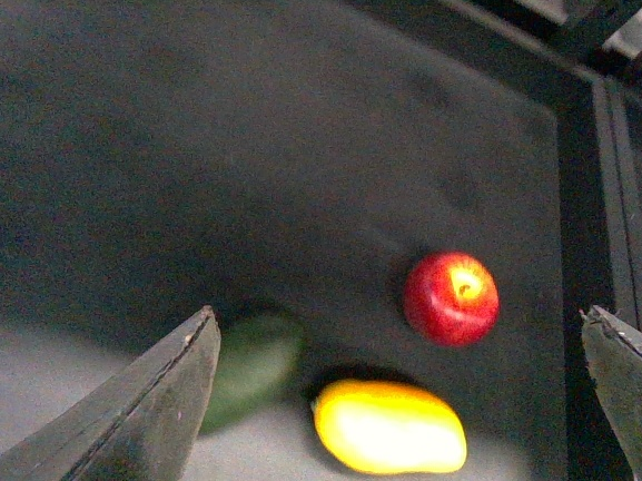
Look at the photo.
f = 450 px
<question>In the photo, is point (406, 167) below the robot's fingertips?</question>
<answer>No.</answer>
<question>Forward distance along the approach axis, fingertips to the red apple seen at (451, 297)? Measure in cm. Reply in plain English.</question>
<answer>The forward offset of the red apple seen at (451, 297) from the gripper's fingertips along the gripper's axis is 22.2 centimetres.</answer>
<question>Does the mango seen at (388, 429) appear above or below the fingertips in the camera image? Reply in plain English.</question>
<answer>The mango seen at (388, 429) appears below the fingertips in the camera image.</answer>
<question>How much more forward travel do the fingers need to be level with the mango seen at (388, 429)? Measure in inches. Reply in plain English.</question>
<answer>The along-axis distance from the fingertips to the mango seen at (388, 429) works out to 5.0 inches.</answer>
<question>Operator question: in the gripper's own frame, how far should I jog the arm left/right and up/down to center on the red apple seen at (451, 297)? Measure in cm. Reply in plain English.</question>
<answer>The alignment correction needed for the red apple seen at (451, 297) in the end effector's frame is 7.3 centimetres to the right and 18.0 centimetres down.</answer>
